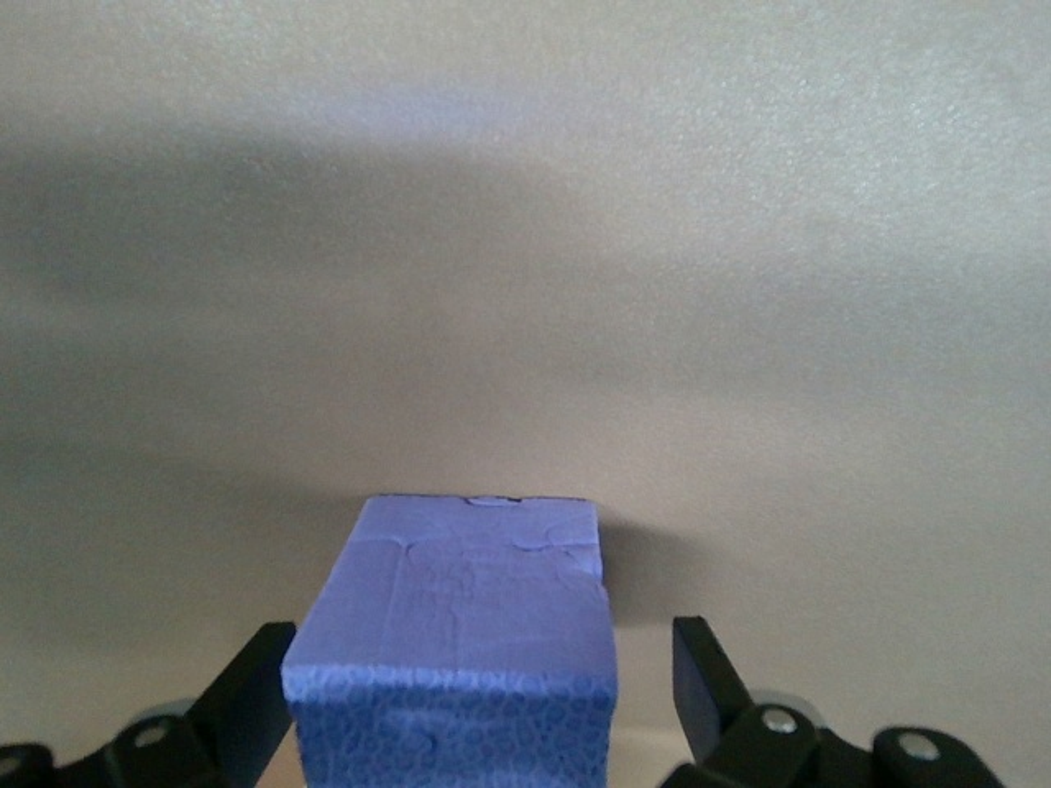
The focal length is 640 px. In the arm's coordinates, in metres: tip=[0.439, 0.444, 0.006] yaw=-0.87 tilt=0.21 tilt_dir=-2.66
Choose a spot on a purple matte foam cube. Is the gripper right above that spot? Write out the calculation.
Purple matte foam cube: at (462, 631)
Where the gripper would land: (490, 604)
Error right in the picture ≈ 0.000 m
Error up in the picture ≈ 0.030 m, after correcting for the viewing angle (in raw pixels, the point is below the landing spot)
Picture right, in the arm's axes = (cos(yaw), sin(yaw)) = (cos(-0.87), sin(-0.87)) = (0.645, -0.764)
Picture up, in the arm's axes = (-sin(yaw), cos(yaw)) = (0.764, 0.645)
Move = error right × picture right + error up × picture up = 0.000 × (0.645, -0.764) + 0.030 × (0.764, 0.645) = (0.023, 0.019) m
New position = tip + move = (0.439, 0.444) + (0.023, 0.019) = (0.462, 0.463) m
Length of the move = √(0.023² + 0.019²) = 0.030 m
Lined up (within 0.02 m)? 0.030 ≥ 0.02, so no
